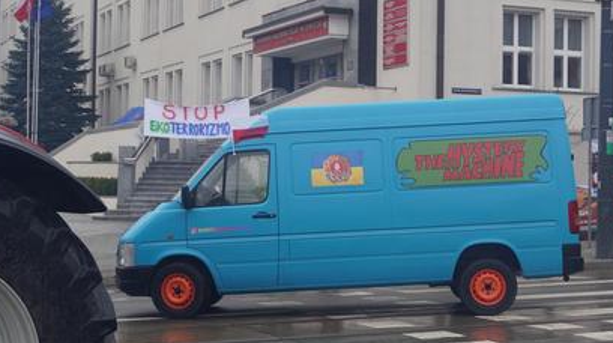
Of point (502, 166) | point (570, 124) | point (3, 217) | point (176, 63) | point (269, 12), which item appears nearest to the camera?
point (3, 217)

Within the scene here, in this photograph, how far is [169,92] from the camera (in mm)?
47357

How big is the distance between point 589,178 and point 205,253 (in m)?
12.0

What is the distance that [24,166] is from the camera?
4391mm

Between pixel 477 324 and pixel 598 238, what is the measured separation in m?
9.31

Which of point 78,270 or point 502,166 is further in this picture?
point 502,166

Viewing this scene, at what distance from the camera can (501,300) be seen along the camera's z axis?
12.6 meters

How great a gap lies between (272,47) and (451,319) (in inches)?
924

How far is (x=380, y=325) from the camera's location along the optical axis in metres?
11.6

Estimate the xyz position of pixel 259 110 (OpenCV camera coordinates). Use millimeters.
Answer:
(-1205, -1552, 28780)

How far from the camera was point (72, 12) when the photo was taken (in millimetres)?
61775

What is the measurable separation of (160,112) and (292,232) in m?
6.72

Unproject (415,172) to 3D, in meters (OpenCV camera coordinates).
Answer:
(1.24, 0.01, 12.85)

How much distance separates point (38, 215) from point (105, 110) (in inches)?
2082

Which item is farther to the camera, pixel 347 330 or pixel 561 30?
pixel 561 30

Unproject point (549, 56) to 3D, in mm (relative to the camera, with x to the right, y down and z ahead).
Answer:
(6416, -3039, 29638)

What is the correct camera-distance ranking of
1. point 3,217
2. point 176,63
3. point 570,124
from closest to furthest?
point 3,217, point 570,124, point 176,63

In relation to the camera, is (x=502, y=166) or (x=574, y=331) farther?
(x=502, y=166)

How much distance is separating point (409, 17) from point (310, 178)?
16.3 m

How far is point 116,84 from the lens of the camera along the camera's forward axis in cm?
5465

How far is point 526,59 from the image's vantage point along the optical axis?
29.7m

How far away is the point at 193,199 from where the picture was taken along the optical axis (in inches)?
502

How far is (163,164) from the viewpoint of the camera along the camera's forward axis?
3269 centimetres
